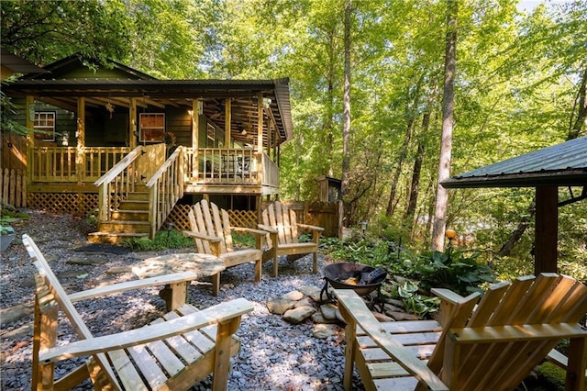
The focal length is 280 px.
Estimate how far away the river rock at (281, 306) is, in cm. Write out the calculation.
Edges: (266, 304), (293, 307)
Real size ~ 31.3 cm
Size in the image = sqrt((293 - 266)**2 + (307 - 304)**2) = 27 px
Depth = focal length * real size / size in the image = 280 * 31.3 / 27 = 324.6 cm
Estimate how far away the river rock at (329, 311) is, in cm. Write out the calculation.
Edges: (319, 309), (337, 309)
Real size ~ 18.7 cm
Size in the image = 337 - 319 = 18 px
Depth = focal length * real size / size in the image = 280 * 18.7 / 18 = 290.9 cm
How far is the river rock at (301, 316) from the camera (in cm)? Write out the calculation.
Edges: (283, 319), (315, 309)
Real size ~ 35.3 cm
Size in the image = sqrt((315 - 283)**2 + (319 - 309)**2) = 34 px
Depth = focal length * real size / size in the image = 280 * 35.3 / 34 = 290.7 cm
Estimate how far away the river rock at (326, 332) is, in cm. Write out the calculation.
Edges: (311, 331), (337, 331)
Real size ~ 26.0 cm
Size in the image = 337 - 311 = 26 px
Depth = focal length * real size / size in the image = 280 * 26.0 / 26 = 280.0 cm
